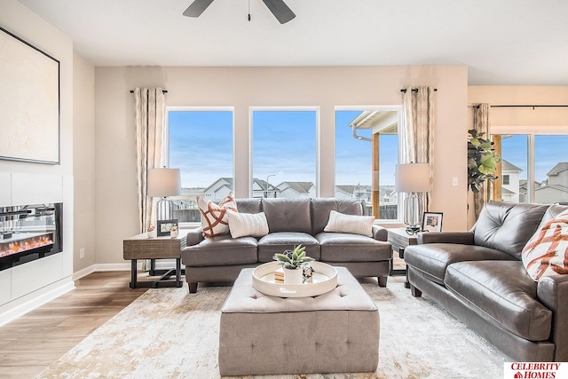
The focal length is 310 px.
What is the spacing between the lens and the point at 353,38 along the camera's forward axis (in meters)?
3.52

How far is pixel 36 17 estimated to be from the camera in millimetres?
2977

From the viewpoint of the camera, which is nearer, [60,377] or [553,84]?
[60,377]

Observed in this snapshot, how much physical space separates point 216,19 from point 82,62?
2.11 metres

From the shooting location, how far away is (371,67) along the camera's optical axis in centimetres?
433

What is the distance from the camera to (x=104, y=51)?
149 inches

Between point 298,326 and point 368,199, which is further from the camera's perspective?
point 368,199

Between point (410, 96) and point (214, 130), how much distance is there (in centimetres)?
284

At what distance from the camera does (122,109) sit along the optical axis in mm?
4250

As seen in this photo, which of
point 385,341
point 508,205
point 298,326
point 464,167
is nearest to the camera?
point 298,326

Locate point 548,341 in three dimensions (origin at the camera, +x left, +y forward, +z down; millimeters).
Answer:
(-1377, 1587, 789)

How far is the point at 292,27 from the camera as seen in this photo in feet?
10.8

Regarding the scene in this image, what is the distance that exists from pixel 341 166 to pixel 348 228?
1196mm

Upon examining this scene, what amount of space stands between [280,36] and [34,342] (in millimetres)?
3574

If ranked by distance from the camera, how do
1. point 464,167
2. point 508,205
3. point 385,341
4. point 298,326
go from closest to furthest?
point 298,326
point 385,341
point 508,205
point 464,167

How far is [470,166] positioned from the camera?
14.8 feet

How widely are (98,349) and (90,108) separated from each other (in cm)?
329

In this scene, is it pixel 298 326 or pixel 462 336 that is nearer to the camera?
pixel 298 326

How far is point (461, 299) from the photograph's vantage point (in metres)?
2.17

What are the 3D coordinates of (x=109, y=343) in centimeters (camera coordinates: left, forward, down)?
(122, 214, 108)

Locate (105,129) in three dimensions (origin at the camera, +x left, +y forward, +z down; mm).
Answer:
(2482, 4238, -838)

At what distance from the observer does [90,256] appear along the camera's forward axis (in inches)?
162

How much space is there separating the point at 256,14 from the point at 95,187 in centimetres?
314
